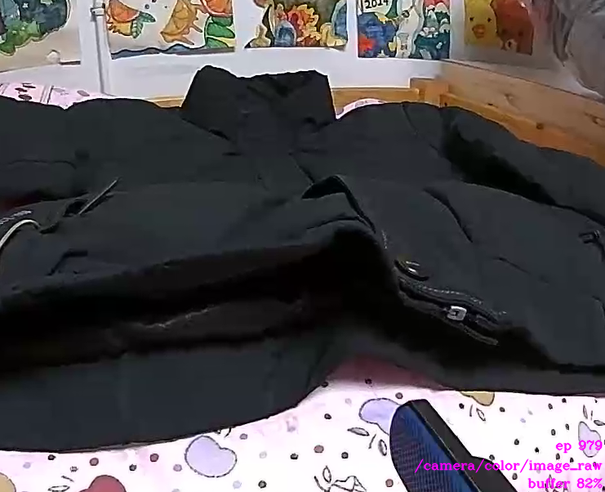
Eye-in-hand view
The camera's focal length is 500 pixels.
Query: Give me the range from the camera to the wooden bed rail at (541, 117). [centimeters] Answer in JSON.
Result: {"result_cm": 82.4}
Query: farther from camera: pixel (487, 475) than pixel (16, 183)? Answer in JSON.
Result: {"result": false}
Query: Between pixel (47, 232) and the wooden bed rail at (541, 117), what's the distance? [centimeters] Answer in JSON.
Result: {"result_cm": 86.3}
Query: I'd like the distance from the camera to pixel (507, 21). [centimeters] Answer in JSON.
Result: {"result_cm": 116.6}
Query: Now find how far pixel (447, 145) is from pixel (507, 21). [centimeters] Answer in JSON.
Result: {"result_cm": 80.4}
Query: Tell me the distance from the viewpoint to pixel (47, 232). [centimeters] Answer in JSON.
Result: {"result_cm": 20.8}
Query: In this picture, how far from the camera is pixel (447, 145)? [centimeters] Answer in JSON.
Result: {"result_cm": 62.3}
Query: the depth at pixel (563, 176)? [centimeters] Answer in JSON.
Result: {"result_cm": 47.1}
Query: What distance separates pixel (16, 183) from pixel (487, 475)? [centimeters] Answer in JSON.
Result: {"result_cm": 44.9}
